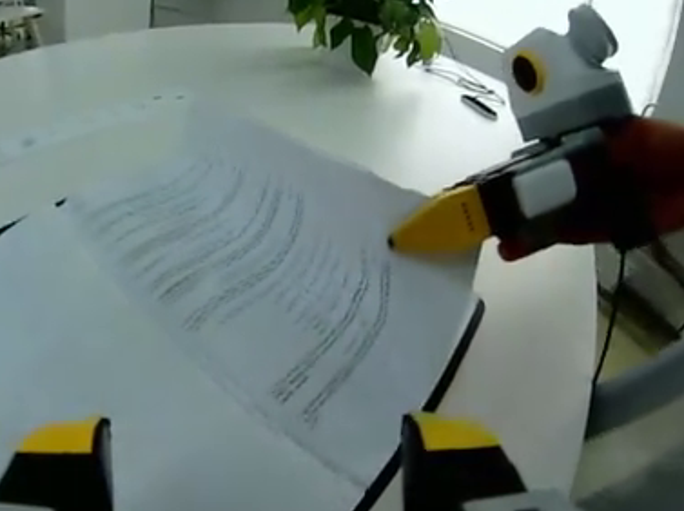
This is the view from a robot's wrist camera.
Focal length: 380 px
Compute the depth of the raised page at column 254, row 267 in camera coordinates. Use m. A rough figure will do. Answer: 0.25 m.
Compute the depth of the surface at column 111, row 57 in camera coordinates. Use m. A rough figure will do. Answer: 0.59 m.
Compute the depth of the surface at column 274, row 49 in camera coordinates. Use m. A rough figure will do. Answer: 0.85 m.
